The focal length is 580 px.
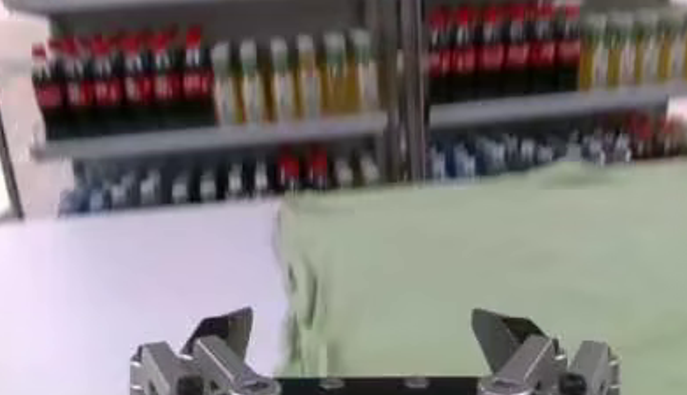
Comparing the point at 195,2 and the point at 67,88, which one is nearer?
the point at 67,88

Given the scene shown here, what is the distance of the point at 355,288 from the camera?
0.457 meters

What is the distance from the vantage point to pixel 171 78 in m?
1.399

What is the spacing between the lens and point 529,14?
4.907 feet

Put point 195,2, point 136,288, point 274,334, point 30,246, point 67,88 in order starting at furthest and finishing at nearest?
point 195,2, point 67,88, point 30,246, point 136,288, point 274,334

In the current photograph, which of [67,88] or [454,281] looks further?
[67,88]

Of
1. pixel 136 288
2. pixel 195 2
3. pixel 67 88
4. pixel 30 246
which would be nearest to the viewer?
pixel 136 288

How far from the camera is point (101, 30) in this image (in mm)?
1630

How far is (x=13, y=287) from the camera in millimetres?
511

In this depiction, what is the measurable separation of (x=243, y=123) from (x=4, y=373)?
1.107 m

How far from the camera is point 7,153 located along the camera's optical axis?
130.6cm

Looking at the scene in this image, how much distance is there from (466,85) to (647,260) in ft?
3.611

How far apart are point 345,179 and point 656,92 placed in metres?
0.852

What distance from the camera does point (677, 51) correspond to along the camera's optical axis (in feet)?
5.058

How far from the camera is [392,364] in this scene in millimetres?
362

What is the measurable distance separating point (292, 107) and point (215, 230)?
89.1 cm

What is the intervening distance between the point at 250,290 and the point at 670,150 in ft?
4.900

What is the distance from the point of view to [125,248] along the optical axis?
1.892ft

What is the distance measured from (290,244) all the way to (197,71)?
3.219 ft

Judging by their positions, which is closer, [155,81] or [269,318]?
[269,318]

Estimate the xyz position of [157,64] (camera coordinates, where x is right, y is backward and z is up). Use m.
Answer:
(-0.455, -1.391, 0.325)

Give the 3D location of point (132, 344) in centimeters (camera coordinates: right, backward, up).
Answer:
(-15.3, -41.5, -10.6)

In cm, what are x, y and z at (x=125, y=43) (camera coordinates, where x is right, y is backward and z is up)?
(-54.8, -142.8, 38.8)
